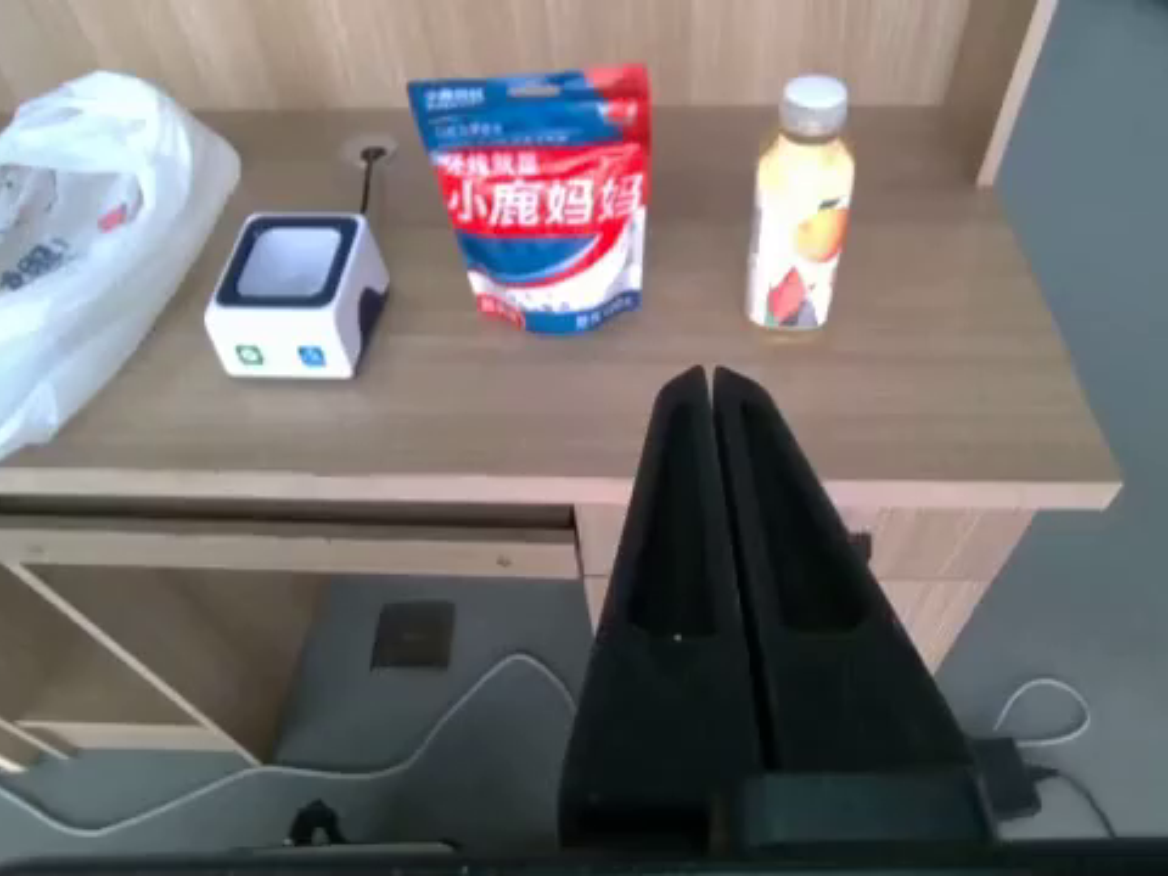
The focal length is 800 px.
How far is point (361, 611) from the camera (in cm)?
116.3
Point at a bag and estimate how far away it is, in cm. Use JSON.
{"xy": [536, 137], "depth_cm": 50.4}
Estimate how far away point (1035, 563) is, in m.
1.25
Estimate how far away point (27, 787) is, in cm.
104.0
